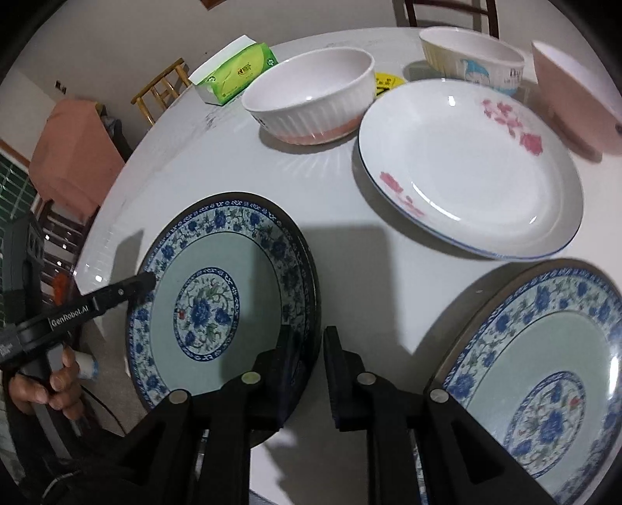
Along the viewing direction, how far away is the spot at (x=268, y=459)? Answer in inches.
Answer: 4.6 in
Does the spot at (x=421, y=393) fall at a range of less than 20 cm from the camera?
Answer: yes
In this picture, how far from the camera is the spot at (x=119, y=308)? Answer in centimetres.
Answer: 23.1 cm
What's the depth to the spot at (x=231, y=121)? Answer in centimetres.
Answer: 27.3 cm
